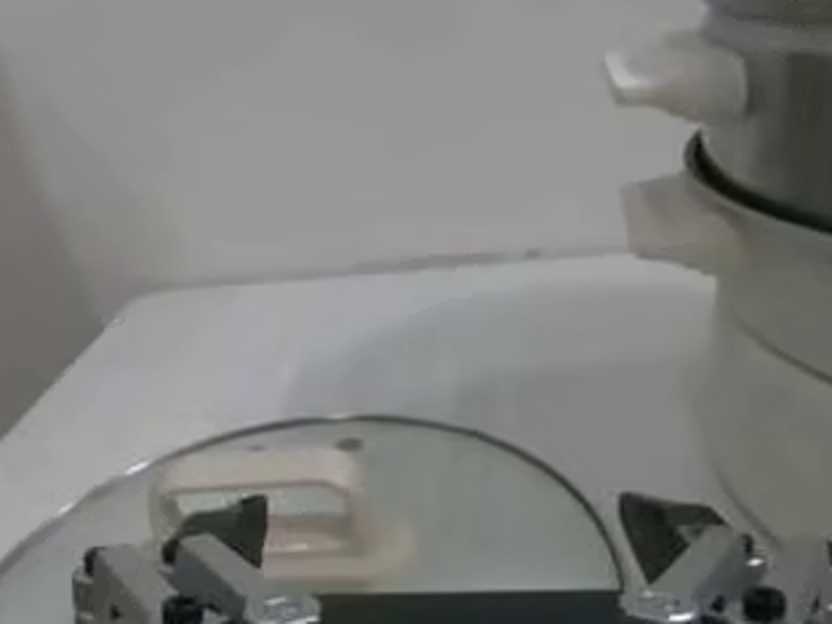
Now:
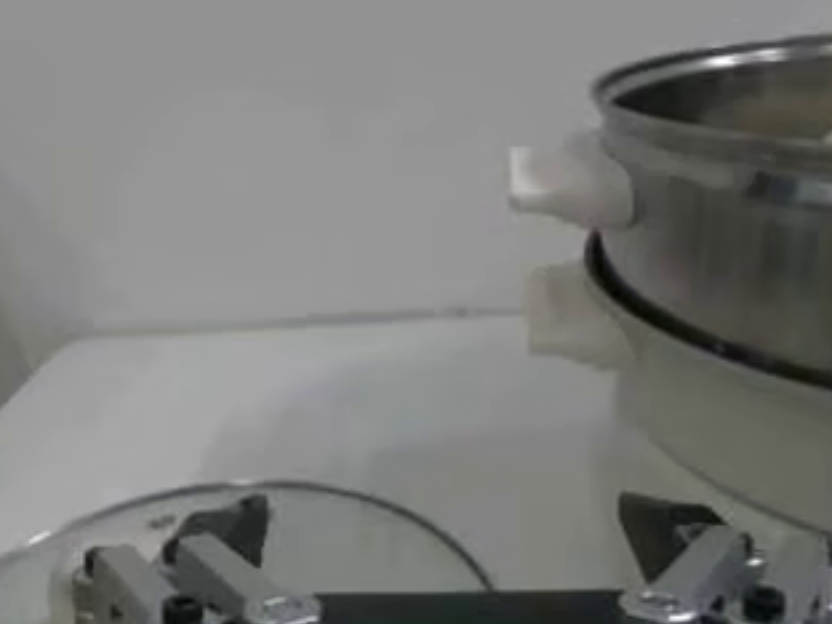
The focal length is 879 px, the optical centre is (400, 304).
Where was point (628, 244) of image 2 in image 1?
[739, 135]
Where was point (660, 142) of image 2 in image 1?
[772, 17]
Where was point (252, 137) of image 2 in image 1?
[319, 78]
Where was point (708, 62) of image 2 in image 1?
out of view
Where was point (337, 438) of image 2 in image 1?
[418, 373]
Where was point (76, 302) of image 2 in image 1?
[148, 253]
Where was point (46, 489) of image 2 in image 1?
[131, 428]
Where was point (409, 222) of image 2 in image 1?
[480, 160]
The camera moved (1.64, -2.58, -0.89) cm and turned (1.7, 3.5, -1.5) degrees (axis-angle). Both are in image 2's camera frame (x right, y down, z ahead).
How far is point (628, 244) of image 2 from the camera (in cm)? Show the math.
In image 1: (739, 135)
Lens distortion: small
Corrected for the turn = (739, 135) rotated by (-1.7, -3.5, 1.5) degrees = (681, 173)
Disparity in y = 173 - 244 = -71 px
Pixels from centre = 173 - 304 = -131 px
Depth = (focal length × move down - pixels from centre × move ahead) / disparity = (879 × (-2.58) - (-131) × (-0.89)) / (-71) = (-2267.82 - 116.59) / (-71) = -2384.41 / (-71) = 33.6 cm
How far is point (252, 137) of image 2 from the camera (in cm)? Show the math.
In image 1: (319, 78)
Lens distortion: small
Corrected for the turn = (319, 78) rotated by (-1.7, -3.5, 1.5) degrees = (271, 101)
Disparity in y = 101 - 137 = -36 px
Pixels from centre = 101 - 304 = -203 px
Depth = (focal length × move down - pixels from centre × move ahead) / disparity = (879 × (-2.58) - (-203) × (-0.89)) / (-36) = (-2267.82 - 180.67) / (-36) = -2448.49 / (-36) = 68.0 cm
